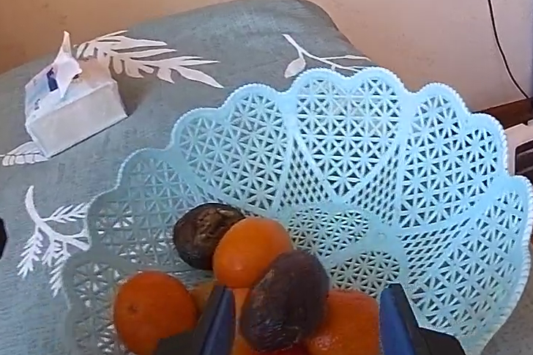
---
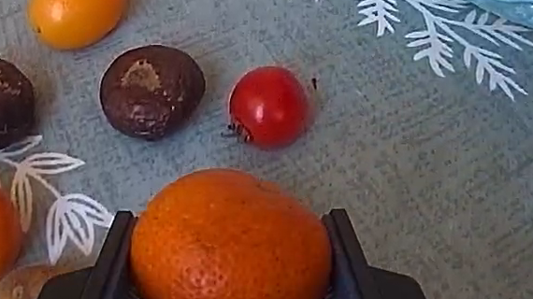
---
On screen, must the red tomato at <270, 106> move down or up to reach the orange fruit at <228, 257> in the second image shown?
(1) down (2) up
(1) down
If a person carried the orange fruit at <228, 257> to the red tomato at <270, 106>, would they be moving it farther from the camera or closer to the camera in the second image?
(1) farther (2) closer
(1) farther
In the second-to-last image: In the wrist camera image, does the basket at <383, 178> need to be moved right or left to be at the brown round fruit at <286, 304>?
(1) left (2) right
(1) left
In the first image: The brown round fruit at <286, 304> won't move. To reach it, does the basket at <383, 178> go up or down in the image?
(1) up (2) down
(2) down
